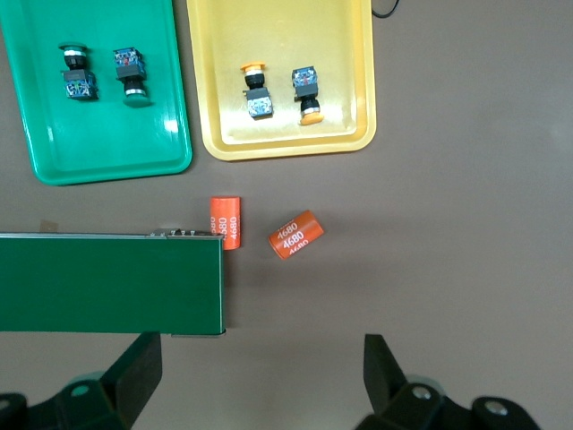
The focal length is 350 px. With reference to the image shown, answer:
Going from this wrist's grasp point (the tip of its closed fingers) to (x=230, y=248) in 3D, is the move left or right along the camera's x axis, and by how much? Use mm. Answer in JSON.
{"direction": "left", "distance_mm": 80}

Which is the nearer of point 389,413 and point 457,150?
point 389,413

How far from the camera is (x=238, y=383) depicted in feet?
2.026

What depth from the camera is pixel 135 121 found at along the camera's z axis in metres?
0.550

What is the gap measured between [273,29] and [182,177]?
27.2 cm

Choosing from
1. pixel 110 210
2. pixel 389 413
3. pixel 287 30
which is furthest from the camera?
pixel 110 210

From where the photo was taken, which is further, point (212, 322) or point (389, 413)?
point (212, 322)

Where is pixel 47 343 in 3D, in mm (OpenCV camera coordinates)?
(-427, 225, 608)

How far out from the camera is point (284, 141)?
1.815ft

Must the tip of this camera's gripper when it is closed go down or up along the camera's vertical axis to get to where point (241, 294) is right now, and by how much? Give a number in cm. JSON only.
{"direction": "down", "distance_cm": 7.3}

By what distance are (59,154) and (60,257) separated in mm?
171

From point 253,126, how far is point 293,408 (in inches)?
19.67

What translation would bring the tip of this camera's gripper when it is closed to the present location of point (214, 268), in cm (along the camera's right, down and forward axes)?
(-10.1, 1.8, 35.6)

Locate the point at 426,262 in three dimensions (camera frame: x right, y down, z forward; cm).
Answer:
(23.2, 7.8, 58.2)

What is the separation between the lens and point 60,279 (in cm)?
51.8

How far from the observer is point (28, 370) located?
2.020ft

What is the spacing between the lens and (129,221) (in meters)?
0.574

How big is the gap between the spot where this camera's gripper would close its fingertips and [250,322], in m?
0.457

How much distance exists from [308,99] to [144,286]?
37.3cm

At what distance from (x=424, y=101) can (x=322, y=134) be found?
0.551 ft

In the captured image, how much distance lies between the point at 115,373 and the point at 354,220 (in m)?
0.488

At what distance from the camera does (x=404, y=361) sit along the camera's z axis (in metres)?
0.609

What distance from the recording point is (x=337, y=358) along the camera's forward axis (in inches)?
23.98

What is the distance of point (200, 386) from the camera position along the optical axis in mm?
619

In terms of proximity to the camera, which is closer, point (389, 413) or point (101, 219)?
point (389, 413)

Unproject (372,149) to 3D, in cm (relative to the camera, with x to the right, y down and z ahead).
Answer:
(13.5, -10.8, 55.4)

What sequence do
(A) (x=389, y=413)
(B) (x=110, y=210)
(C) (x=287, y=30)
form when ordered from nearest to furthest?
(A) (x=389, y=413) → (C) (x=287, y=30) → (B) (x=110, y=210)
